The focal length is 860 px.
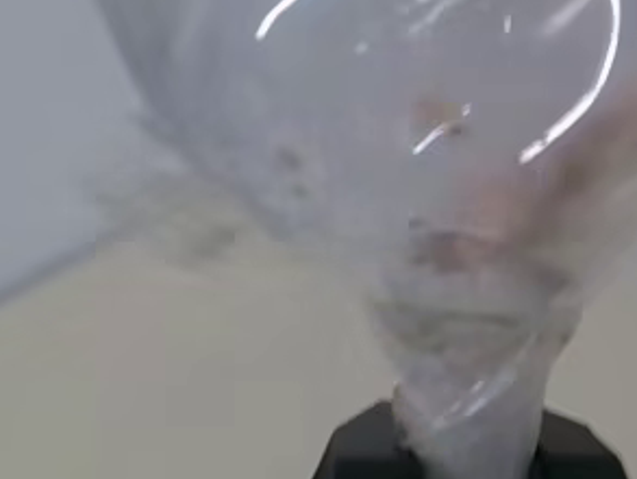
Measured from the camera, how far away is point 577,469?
0.073 meters

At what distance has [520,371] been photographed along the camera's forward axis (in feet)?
0.229

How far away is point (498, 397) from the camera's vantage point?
0.230ft

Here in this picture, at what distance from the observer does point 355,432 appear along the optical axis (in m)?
0.079

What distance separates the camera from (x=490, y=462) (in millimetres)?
71
